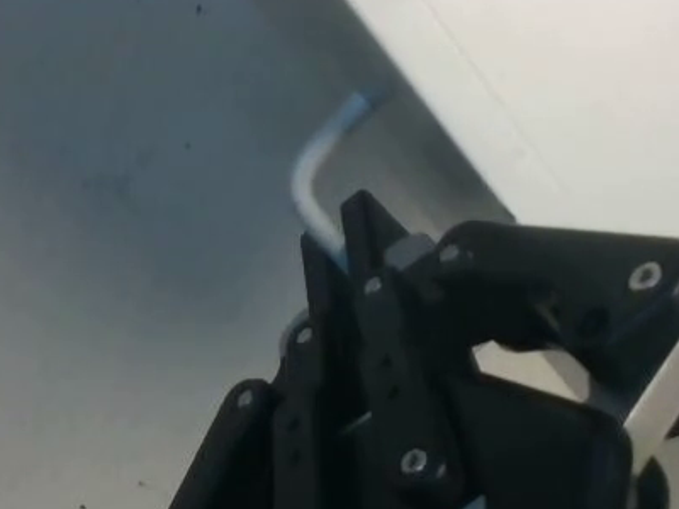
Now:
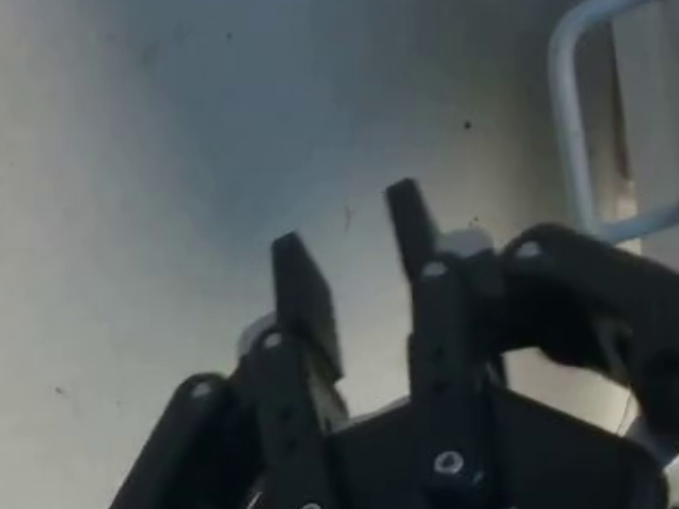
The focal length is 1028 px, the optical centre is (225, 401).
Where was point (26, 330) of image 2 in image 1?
[91, 440]
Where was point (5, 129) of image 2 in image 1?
[16, 284]
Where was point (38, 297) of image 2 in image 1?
[92, 411]
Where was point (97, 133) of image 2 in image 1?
[94, 261]
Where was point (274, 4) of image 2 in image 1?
[212, 102]
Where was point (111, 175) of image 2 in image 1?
[119, 292]
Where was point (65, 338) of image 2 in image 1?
[128, 438]
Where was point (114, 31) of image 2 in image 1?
[79, 175]
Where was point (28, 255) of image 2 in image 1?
[71, 379]
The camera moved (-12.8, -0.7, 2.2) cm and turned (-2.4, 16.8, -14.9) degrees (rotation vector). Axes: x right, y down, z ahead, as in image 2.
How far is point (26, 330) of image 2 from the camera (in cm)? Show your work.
Same point in image 1: (91, 440)
Lens distortion: small
With the camera's turn undone = (91, 440) rotated by (2.4, -16.8, 14.9) degrees = (-234, 318)
Shift in x = -234 - 26 = -260 px
Pixels from centre = -234 - 225 = -459 px
Depth = (focal length × move right - pixels from centre × move ahead) / shift = (1028 × (-12.8) - (-459) × 2.2) / (-260) = (-13158.4 - (-1009.8)) / (-260) = -12148.6 / (-260) = 46.7 cm
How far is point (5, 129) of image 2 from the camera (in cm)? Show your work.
Same point in image 1: (16, 284)
Lens distortion: small
With the camera's turn undone = (16, 284) rotated by (2.4, -16.8, 14.9) degrees = (-278, 128)
Shift in x = -278 - 5 = -283 px
Pixels from centre = -278 - 225 = -503 px
Depth = (focal length × move right - pixels from centre × move ahead) / shift = (1028 × (-12.8) - (-503) × 2.2) / (-283) = (-13158.4 - (-1106.6)) / (-283) = -12051.8 / (-283) = 42.6 cm
